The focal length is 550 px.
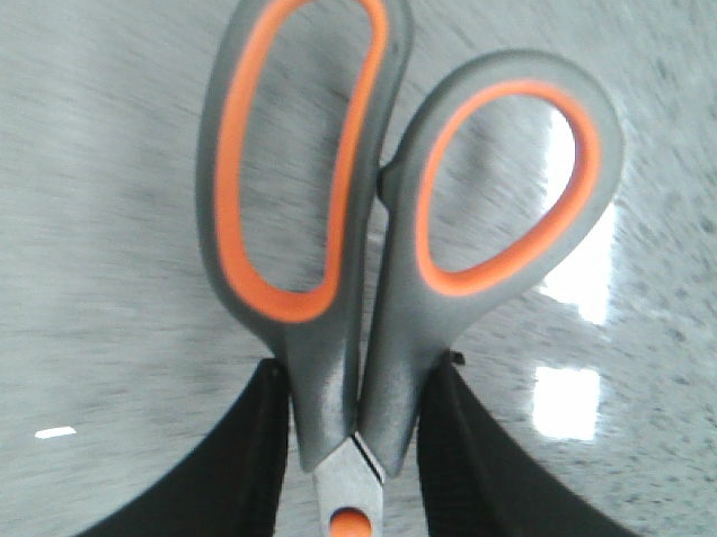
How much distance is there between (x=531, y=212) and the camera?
17.2cm

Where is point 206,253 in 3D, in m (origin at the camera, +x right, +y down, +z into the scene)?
(-0.031, -0.003, 0.114)

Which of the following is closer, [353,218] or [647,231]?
[353,218]

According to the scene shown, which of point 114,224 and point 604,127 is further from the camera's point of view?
point 114,224

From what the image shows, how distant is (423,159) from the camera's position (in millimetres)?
103

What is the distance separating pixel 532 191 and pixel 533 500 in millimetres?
118

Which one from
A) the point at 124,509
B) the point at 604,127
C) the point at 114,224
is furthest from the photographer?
the point at 114,224

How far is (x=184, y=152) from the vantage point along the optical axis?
18.6 centimetres

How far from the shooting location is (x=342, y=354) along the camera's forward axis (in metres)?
0.115

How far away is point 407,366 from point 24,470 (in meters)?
0.176

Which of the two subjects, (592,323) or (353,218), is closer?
(353,218)

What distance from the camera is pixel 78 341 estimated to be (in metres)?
0.202

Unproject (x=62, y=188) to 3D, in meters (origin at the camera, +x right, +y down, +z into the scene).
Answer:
(-0.103, -0.028, 0.194)

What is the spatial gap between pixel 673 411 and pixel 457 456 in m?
0.124

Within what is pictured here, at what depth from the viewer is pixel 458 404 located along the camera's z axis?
96 millimetres

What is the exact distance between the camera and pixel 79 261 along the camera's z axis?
0.647ft

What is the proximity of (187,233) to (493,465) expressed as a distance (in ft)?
0.463

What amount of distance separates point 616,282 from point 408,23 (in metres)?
0.100

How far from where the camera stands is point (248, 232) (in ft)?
0.613

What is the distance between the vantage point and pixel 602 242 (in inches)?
6.71

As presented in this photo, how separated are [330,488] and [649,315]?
0.112 meters

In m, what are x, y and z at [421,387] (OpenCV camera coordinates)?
(0.013, 0.025, 0.117)

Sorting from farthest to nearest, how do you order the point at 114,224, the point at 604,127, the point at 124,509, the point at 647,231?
the point at 114,224 > the point at 647,231 > the point at 604,127 > the point at 124,509
